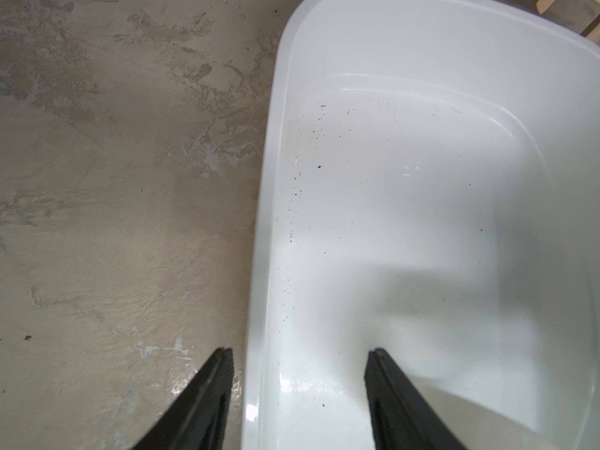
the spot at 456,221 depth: 263 mm
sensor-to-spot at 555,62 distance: 204 mm
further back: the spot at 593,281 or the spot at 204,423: the spot at 593,281
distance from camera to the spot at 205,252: 217 mm
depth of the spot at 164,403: 203 mm
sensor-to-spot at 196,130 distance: 225 mm
